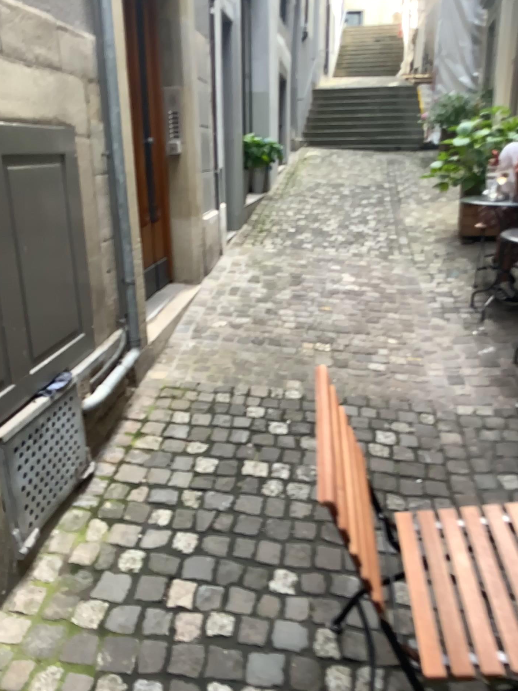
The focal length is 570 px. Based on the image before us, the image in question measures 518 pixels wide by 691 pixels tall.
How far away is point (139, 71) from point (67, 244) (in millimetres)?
1824

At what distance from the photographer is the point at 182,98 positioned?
12.6 ft

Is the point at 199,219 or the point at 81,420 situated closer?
the point at 81,420

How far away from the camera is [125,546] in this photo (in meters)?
1.91

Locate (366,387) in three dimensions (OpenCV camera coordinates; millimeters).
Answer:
(551, 213, 2932)

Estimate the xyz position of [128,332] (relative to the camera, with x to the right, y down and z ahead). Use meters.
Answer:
(-0.62, -0.06, 2.71)

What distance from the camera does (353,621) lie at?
1.70m

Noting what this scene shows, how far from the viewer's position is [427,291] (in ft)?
13.9

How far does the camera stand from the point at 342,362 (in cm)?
317

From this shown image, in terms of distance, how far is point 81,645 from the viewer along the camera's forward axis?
5.20 ft

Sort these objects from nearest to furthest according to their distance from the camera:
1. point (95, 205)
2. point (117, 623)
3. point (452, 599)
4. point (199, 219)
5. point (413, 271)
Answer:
point (452, 599)
point (117, 623)
point (95, 205)
point (199, 219)
point (413, 271)

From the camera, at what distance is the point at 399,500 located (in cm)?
215

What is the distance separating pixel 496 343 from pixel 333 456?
2.60 meters

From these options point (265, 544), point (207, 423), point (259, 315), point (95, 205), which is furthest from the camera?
point (259, 315)

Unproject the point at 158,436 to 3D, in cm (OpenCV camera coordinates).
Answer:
(-43, 39, 248)

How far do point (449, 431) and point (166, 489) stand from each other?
4.18ft

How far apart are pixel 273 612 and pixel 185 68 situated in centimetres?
340

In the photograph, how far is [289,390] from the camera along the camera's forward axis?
287 cm

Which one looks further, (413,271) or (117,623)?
(413,271)

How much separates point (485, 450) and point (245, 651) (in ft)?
4.47

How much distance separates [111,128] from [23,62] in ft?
2.38

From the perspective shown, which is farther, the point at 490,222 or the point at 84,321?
the point at 490,222

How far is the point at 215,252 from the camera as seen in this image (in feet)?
14.9
